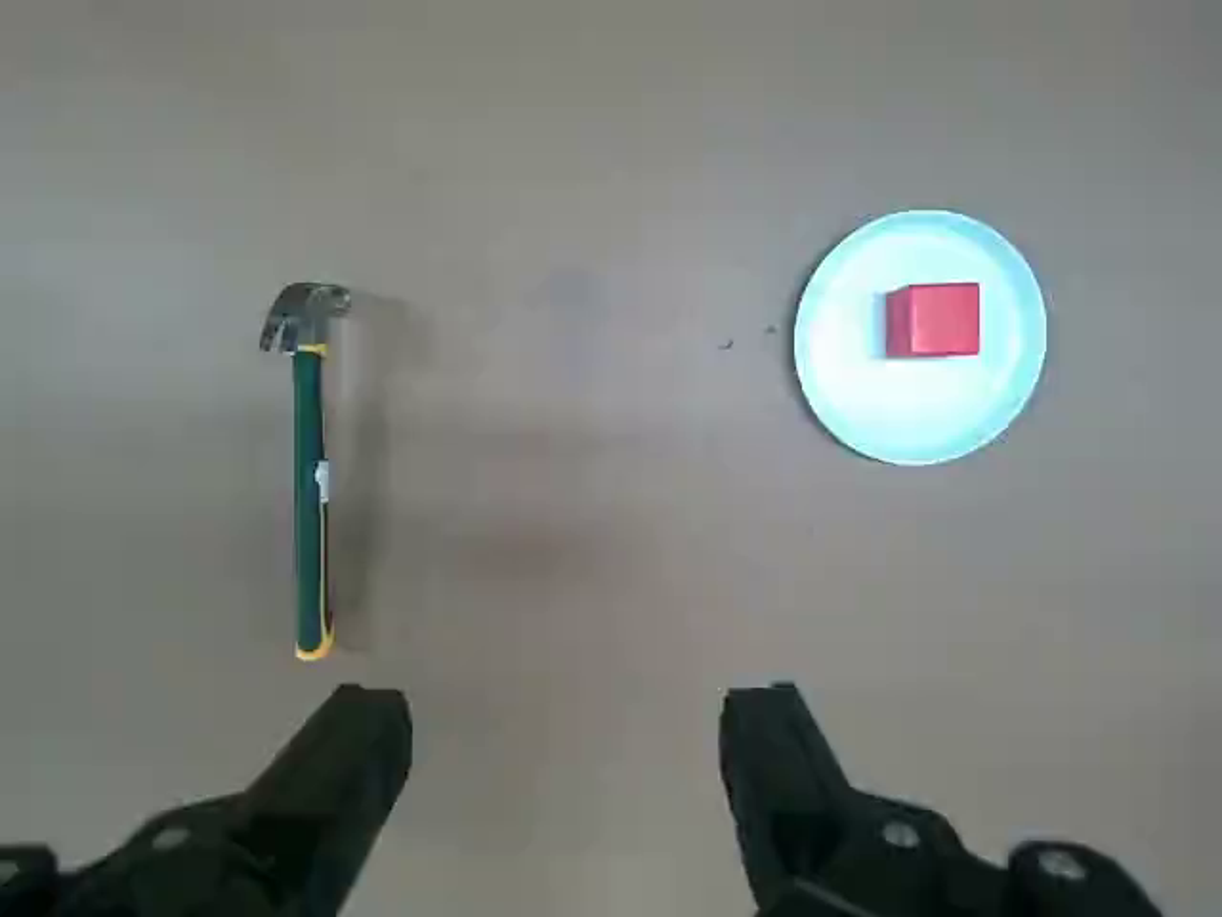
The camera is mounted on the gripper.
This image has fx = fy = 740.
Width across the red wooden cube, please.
0.061 m
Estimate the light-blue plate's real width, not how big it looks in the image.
0.184 m
